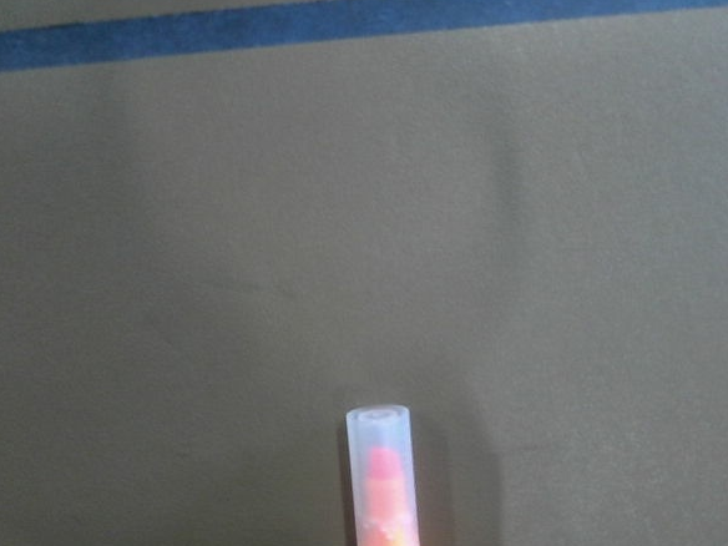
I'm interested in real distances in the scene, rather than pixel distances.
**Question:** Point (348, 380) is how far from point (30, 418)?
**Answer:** About 8.2 centimeters apart.

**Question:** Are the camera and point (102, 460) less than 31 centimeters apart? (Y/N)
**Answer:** Y

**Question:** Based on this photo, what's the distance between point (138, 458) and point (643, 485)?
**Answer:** Looks like 13.3 centimeters.

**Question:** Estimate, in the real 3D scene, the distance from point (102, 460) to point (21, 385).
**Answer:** I get 2.8 centimeters.

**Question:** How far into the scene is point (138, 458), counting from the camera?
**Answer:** Approximately 15.0 centimeters.

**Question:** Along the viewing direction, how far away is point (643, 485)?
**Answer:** Close to 15.3 centimeters.

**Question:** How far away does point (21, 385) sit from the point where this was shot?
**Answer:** It's roughly 14.9 centimeters from the lens.

